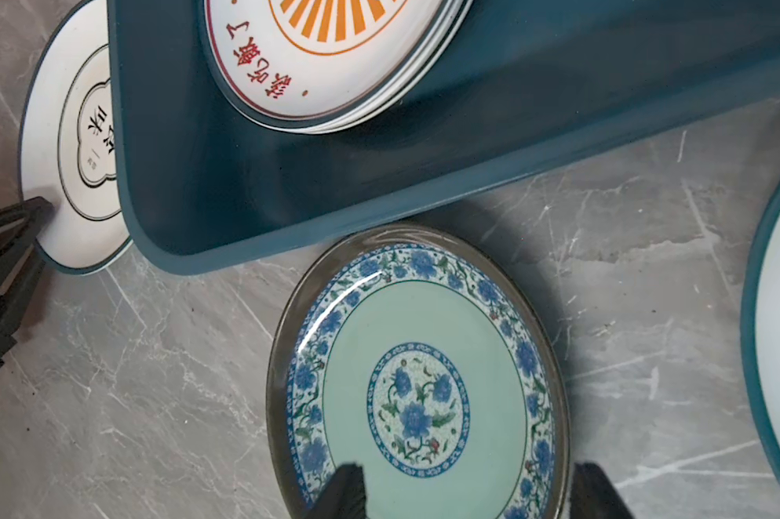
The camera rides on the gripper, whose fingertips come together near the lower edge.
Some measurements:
sideways move to the teal plate at <419, 386> = Left 0.7 inches.
end effector to the teal plate at <419, 386> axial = 4.5 inches.
